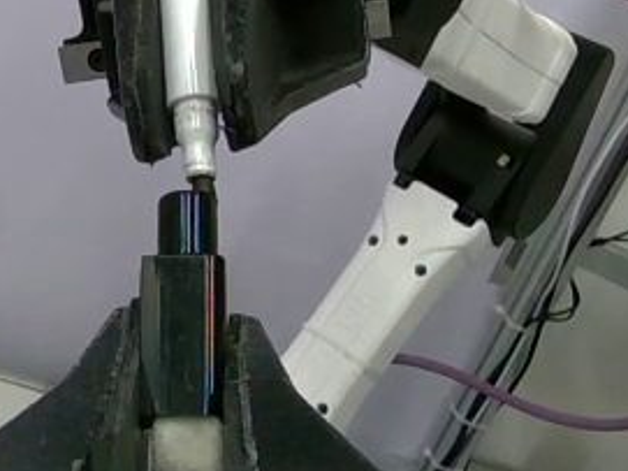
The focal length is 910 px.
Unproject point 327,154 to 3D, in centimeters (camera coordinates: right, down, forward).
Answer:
(1.1, -7.2, 80.6)

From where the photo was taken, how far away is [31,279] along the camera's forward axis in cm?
81.3

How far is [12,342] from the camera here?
83.5 centimetres

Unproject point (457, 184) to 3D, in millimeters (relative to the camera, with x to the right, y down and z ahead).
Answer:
(84, -30, 548)

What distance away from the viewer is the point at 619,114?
0.788m

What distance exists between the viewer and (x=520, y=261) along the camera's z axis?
0.853 meters

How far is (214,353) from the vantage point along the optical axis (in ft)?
0.408

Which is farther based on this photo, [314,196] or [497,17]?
[314,196]

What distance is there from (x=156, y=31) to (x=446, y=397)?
808 millimetres

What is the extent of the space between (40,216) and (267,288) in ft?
0.716

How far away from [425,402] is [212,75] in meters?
0.819

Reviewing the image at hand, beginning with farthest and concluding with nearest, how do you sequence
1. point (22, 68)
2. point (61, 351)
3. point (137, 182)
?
point (61, 351), point (137, 182), point (22, 68)

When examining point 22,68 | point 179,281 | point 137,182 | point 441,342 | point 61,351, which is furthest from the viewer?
point 441,342

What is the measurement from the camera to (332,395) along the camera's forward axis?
531 millimetres

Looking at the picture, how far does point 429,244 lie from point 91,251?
1.257 feet

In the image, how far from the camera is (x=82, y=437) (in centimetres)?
9.1

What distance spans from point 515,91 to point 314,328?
0.585ft

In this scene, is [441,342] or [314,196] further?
[441,342]

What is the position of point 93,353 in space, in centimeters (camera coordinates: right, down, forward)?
(-3.0, 1.6, 12.0)

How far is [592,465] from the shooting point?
3.353 feet

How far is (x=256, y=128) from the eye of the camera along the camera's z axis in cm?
13.7

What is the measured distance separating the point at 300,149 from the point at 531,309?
0.844 ft

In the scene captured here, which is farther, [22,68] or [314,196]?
[314,196]
